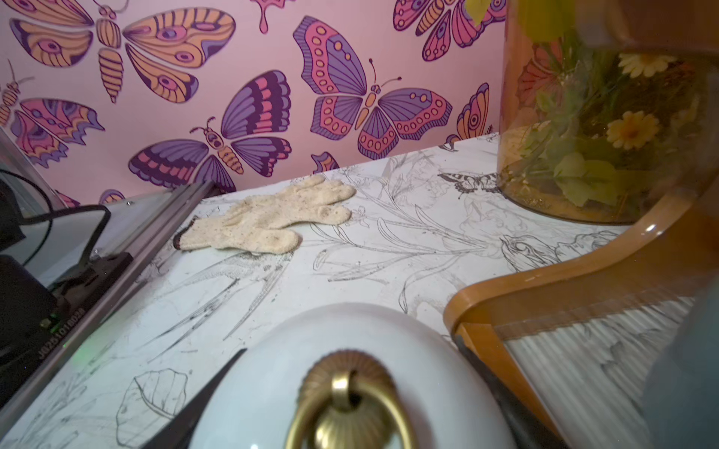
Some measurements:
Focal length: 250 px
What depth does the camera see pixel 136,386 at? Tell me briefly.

Looks like 6.7 inches.

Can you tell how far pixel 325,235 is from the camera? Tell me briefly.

Around 10.8 inches.

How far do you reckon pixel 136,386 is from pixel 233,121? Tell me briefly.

About 15.4 inches, straight-line.

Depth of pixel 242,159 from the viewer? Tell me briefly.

I'd estimate 19.0 inches.

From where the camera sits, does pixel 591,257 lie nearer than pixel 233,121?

Yes.

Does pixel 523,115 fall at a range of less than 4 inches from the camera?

No.

